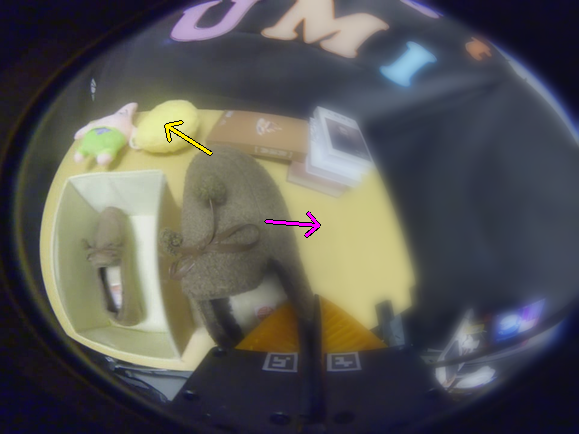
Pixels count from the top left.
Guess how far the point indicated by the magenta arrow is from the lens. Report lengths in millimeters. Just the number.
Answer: 492
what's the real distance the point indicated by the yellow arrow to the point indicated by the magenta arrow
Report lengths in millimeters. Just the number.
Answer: 476
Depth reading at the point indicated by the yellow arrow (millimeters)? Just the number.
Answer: 345
